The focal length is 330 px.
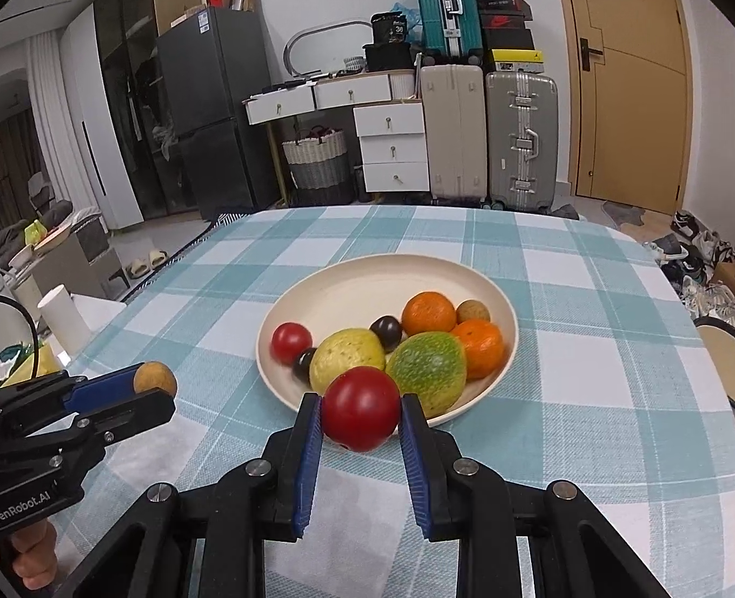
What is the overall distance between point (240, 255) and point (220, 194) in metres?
1.838

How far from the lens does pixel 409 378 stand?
17.4cm

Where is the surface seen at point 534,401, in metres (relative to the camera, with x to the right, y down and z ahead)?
(0.114, 0.067, 0.197)

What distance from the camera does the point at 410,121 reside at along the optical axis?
56.65 inches

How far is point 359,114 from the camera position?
4.857 feet

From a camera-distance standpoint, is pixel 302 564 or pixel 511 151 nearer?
pixel 302 564

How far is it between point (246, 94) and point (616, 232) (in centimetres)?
203.8

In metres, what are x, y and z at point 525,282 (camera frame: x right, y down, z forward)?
(0.159, -0.018, 0.309)

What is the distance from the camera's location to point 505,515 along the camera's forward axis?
0.188 ft

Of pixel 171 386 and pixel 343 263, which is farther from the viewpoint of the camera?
pixel 343 263

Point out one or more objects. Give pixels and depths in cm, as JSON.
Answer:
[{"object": "tomato", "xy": [361, 408], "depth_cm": 10.6}]

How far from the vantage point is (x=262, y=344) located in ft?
0.792

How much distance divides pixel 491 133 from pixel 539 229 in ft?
4.022

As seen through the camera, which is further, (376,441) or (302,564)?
(302,564)

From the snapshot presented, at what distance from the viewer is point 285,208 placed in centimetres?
197.7

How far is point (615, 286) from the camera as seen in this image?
0.285 meters

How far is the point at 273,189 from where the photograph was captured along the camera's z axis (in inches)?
79.85

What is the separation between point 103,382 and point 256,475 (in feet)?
0.442
